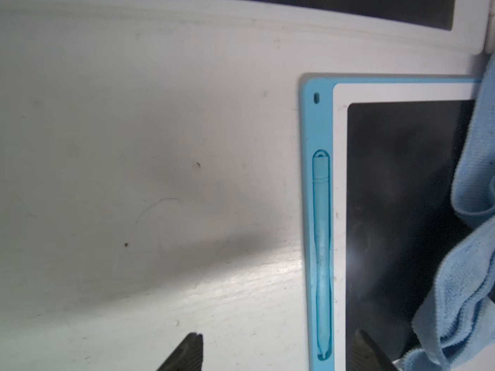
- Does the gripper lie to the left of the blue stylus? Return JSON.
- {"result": true}
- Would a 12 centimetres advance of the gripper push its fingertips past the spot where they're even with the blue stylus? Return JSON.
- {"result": true}
